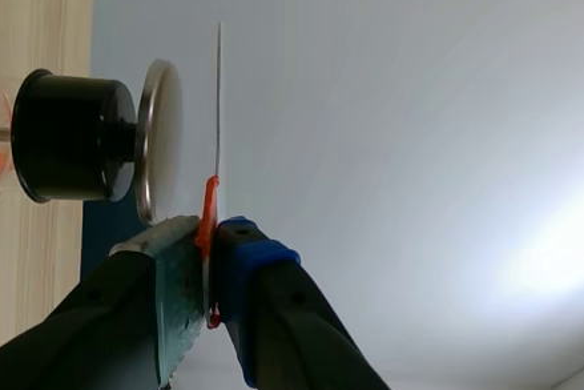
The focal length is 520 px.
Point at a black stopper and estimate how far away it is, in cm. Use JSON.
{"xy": [73, 141], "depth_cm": 14.3}
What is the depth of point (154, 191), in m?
0.147
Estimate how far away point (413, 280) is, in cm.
187.0
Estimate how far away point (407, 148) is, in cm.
127.3
